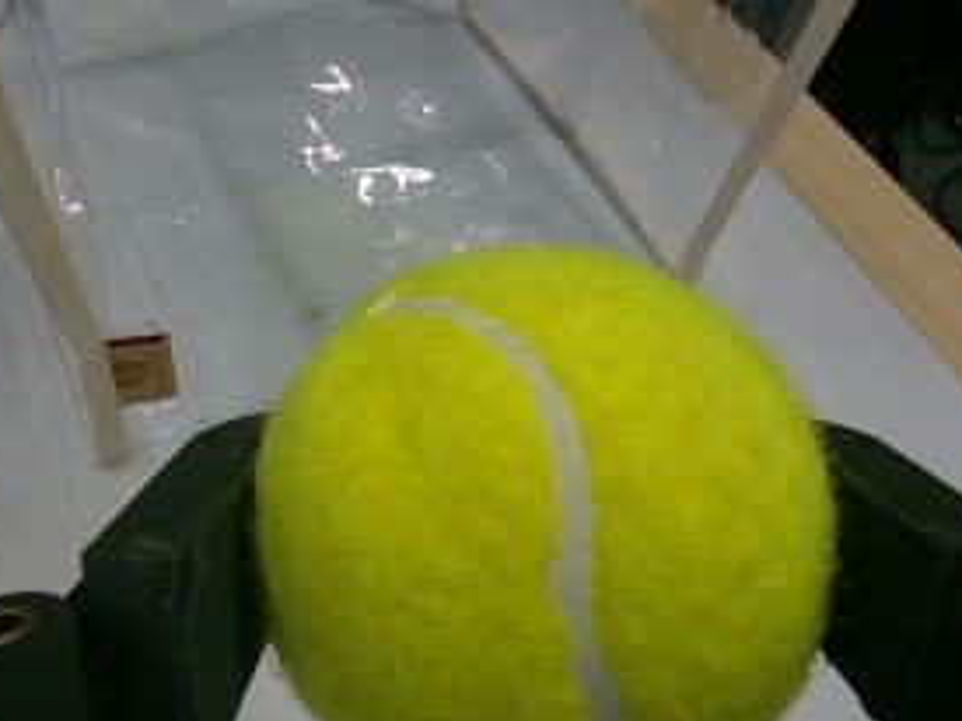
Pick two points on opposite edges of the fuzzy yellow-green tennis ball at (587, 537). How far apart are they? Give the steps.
Actual span ≈ 5.7 cm
Edges: (260, 537), (830, 537)
Span in the image = 830 - 260 = 570 px
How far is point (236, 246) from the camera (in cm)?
30.9
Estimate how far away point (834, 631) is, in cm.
8.6
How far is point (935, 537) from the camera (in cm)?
7.0
